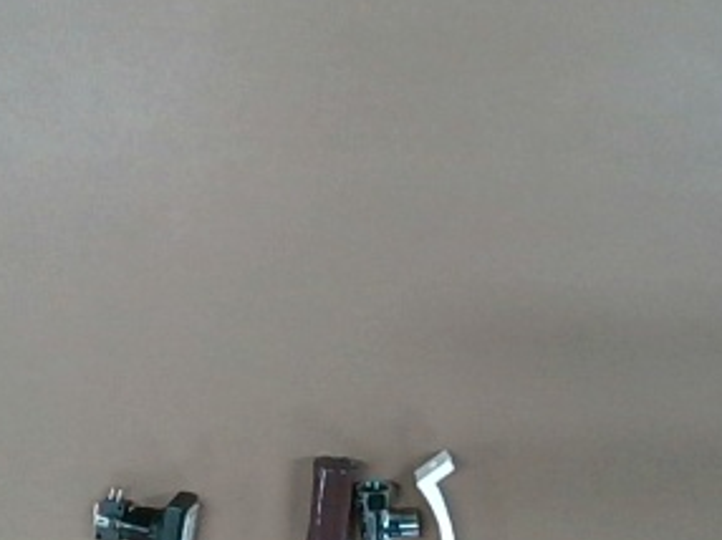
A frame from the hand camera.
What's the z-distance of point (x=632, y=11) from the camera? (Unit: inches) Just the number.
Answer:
24.6
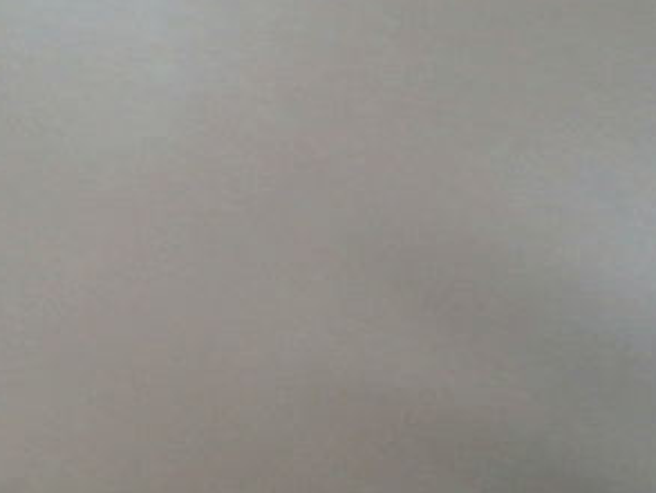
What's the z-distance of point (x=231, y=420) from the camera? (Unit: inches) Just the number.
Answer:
20.7
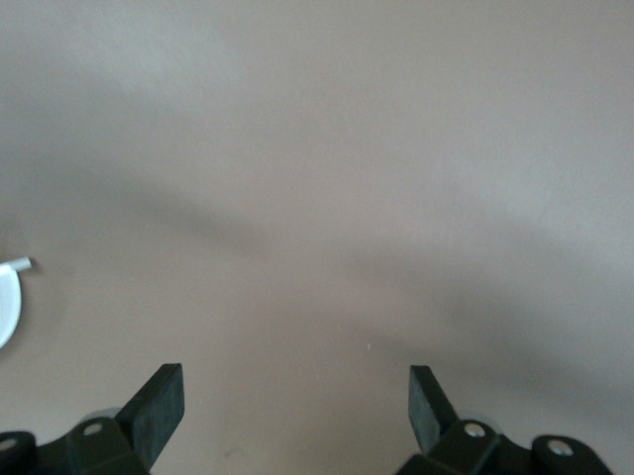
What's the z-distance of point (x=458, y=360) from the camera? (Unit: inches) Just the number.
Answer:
14.8
